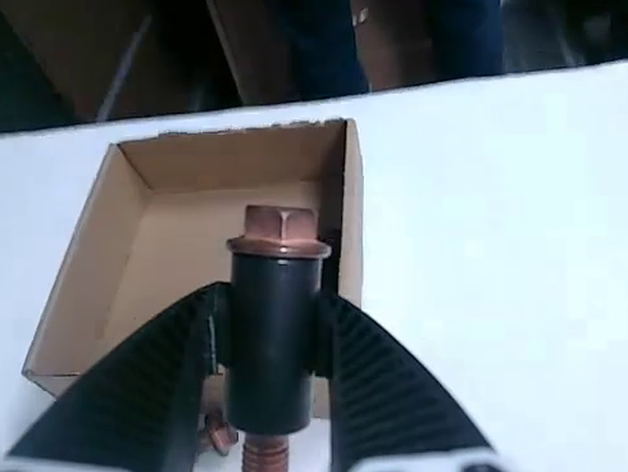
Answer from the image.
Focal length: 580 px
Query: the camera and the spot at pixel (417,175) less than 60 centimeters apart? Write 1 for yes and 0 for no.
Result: 1
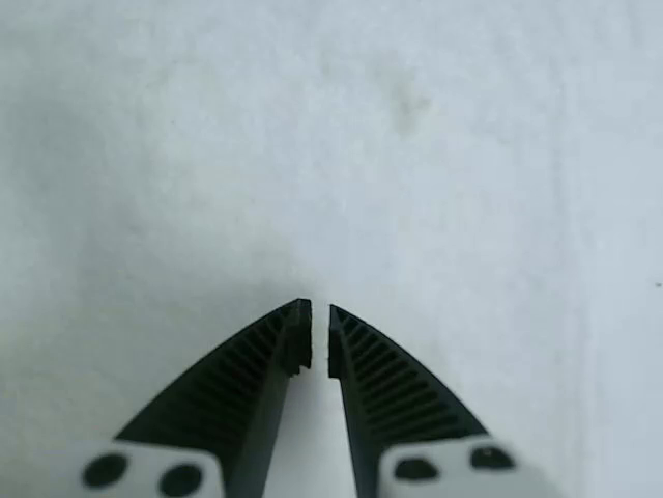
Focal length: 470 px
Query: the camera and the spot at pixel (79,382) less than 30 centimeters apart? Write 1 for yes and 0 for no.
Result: 1
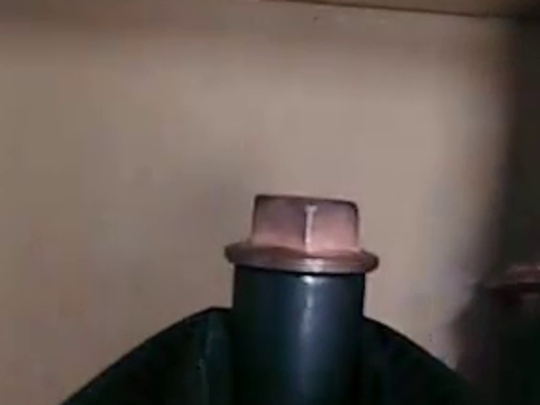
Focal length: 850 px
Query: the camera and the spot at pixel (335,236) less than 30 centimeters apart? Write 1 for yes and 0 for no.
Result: 1
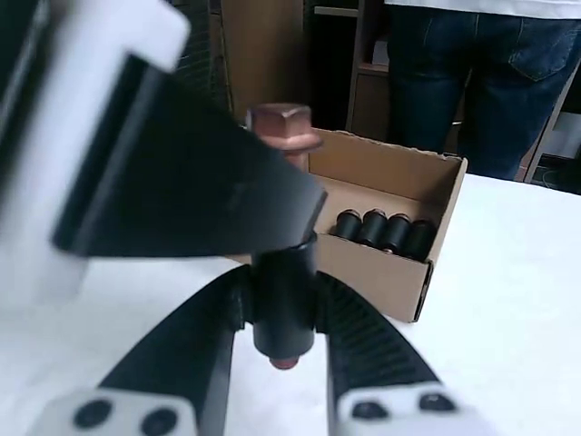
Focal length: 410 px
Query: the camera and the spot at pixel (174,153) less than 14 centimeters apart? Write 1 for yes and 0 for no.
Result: 1
